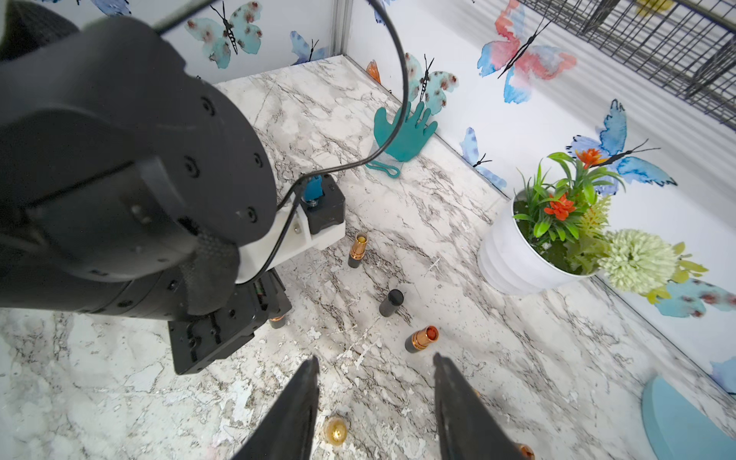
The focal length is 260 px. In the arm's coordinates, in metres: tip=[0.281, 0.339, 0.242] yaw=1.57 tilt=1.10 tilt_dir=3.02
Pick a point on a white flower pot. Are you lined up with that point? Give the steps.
White flower pot: pixel (515, 269)
Where the gripper would land, going straight down: (322, 408)
Gap right in the picture ≈ 0.226 m
Gap up in the picture ≈ 0.143 m
Picture right, in the arm's axes = (cos(yaw), sin(yaw)) = (cos(1.57), sin(1.57)) = (0.001, 1.000)
Picture up, in the arm's axes = (-sin(yaw), cos(yaw)) = (-1.000, 0.001)
Move = gap right * picture right + gap up * picture up = 0.226 * (0.001, 1.000) + 0.143 * (-1.000, 0.001) = (-0.143, 0.226) m
Target = tip + move = (0.281, 0.339) + (-0.143, 0.226) = (0.138, 0.565) m
Distance to move = sqrt((-0.143)^2 + 0.226^2) = 0.267 m
Lined up (within 0.02 m)? 0.267 >= 0.02, so no
